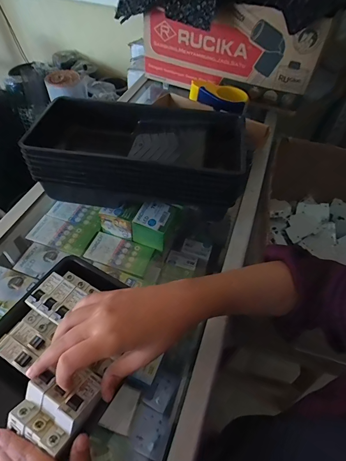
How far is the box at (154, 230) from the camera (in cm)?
52.4
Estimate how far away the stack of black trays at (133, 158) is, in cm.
48.4
